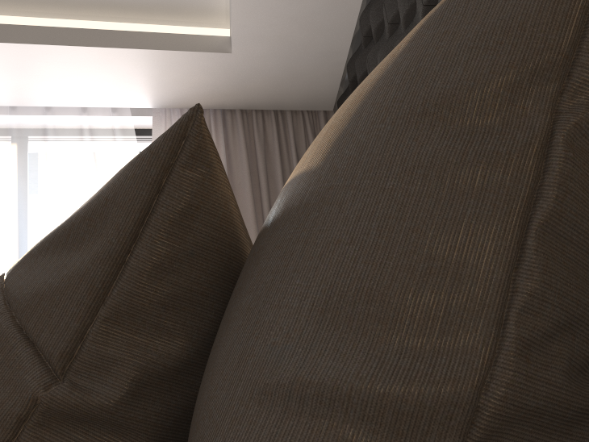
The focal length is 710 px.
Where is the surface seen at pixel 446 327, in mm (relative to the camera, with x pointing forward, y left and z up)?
(415, -89, -63)

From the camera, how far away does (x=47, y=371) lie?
1.99 ft

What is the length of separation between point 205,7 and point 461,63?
2.94 meters

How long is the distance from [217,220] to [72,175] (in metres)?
3.07

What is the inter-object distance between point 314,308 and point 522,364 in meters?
0.13

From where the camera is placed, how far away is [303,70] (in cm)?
350

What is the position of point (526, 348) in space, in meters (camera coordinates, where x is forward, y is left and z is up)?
(0.41, -0.14, -0.08)

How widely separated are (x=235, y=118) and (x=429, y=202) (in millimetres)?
3445

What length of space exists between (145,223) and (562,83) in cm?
35

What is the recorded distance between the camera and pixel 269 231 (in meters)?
0.54

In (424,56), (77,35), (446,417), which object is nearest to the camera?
(446,417)

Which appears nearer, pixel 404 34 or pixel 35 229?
pixel 404 34

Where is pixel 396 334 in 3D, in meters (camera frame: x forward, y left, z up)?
(0.42, -0.06, -0.07)

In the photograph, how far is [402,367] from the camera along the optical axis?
41 centimetres

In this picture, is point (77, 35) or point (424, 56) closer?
point (424, 56)

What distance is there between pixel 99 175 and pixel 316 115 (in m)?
1.17

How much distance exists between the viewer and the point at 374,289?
433 millimetres

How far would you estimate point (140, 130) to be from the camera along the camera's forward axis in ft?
12.8

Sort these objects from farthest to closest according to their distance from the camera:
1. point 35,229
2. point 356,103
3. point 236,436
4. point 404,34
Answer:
1. point 35,229
2. point 404,34
3. point 356,103
4. point 236,436

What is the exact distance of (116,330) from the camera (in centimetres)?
61

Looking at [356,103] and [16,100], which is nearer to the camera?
[356,103]

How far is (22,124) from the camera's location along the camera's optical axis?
357cm

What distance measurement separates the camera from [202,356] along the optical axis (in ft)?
2.08
